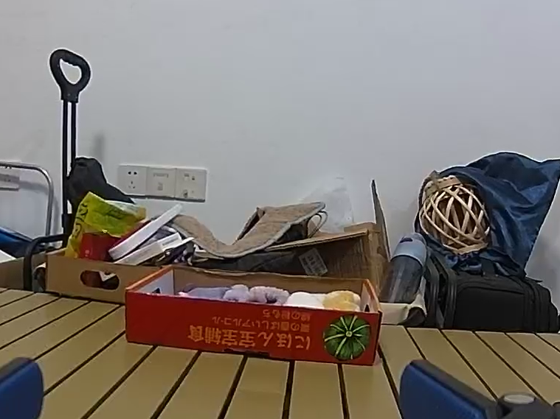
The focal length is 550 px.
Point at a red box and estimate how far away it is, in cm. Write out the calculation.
Location: (161, 316)
Opposite edges: (124, 304), (379, 324)
Size in pixels = √((379 - 124)² + (324 - 304)²) = 256 px
Real size ≈ 32.9 cm
Depth = focal length × real size / size in pixels = 550 × 32.9 / 256 = 70.7 cm
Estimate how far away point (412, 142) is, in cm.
139.8
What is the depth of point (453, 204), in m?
1.233
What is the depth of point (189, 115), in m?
1.513
